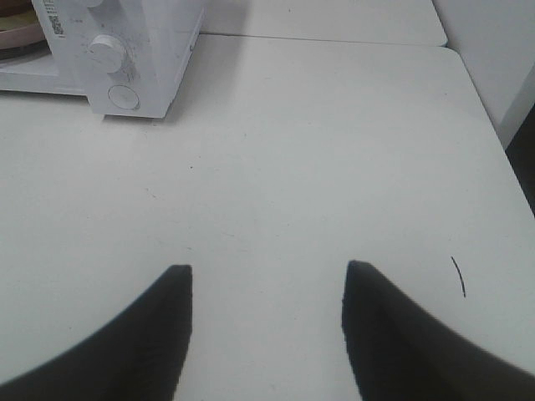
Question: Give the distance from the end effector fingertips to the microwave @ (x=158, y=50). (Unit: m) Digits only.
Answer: 0.416

